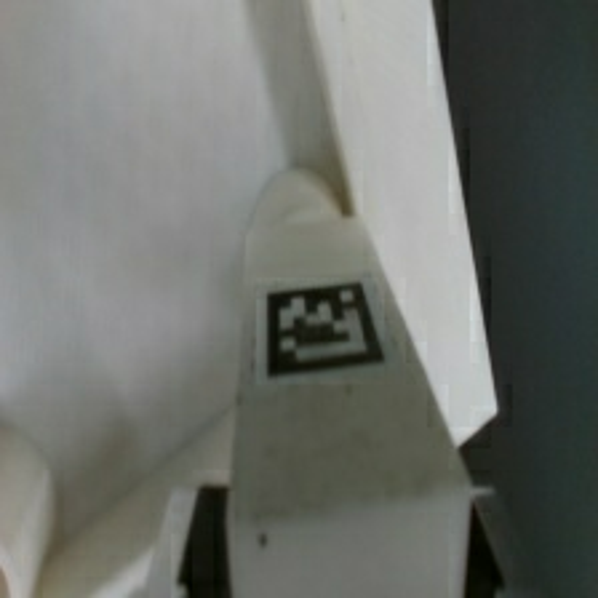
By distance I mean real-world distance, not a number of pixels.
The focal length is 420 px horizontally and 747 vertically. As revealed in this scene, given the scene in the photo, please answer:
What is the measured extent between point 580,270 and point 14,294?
0.654 ft

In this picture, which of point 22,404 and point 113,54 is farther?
point 22,404

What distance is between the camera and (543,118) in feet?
0.474

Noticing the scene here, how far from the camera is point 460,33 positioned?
136 mm

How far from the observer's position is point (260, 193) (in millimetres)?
139

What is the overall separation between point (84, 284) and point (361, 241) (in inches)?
3.66

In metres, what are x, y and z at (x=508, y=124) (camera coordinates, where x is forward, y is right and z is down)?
(0.144, 0.070, -0.032)

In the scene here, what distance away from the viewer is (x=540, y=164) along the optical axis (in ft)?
0.485

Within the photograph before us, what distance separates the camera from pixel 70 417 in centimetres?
14.9

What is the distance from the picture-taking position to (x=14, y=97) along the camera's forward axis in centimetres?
12.5

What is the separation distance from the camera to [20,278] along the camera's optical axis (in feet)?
0.450

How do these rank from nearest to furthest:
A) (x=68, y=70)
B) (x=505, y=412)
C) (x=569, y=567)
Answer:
(x=68, y=70) → (x=505, y=412) → (x=569, y=567)

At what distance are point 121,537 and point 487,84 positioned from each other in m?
0.149

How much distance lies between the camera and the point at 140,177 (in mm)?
134

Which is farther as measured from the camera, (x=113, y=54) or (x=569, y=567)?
(x=569, y=567)

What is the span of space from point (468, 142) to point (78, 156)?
0.126 m

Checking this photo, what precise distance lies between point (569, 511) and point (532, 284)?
0.068 meters

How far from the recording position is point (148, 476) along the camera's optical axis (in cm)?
15.5

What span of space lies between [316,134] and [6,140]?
0.094 meters

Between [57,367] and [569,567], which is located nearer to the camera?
[57,367]

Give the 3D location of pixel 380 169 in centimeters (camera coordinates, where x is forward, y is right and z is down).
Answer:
(11.4, 2.1, -1.9)

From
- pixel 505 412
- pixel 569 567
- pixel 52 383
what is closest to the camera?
pixel 52 383

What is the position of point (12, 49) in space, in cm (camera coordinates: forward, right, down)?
(12.2, -8.5, -4.0)
